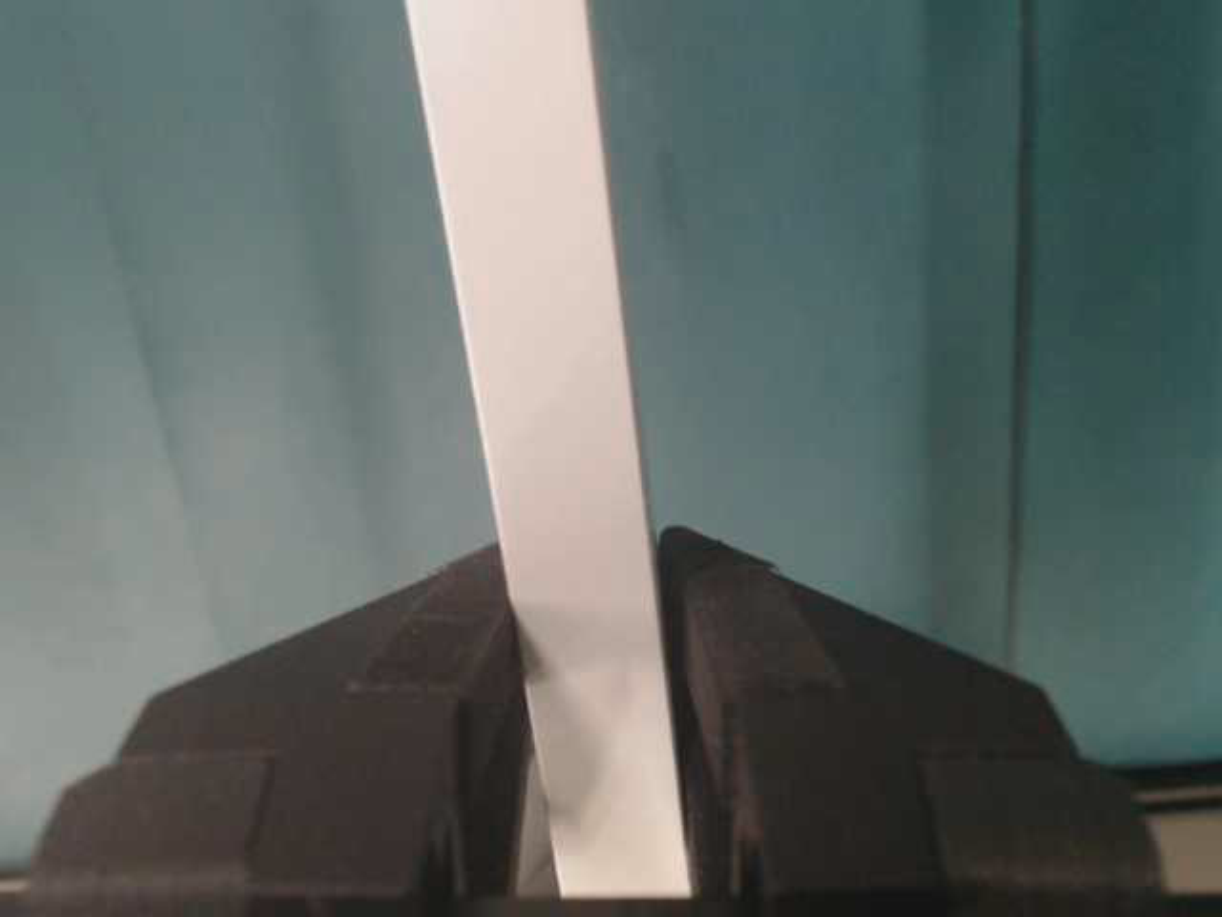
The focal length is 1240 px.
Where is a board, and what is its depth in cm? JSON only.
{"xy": [554, 438], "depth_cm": 11.5}
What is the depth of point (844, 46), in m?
0.434
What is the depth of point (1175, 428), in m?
0.485
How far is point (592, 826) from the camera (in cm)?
13.3
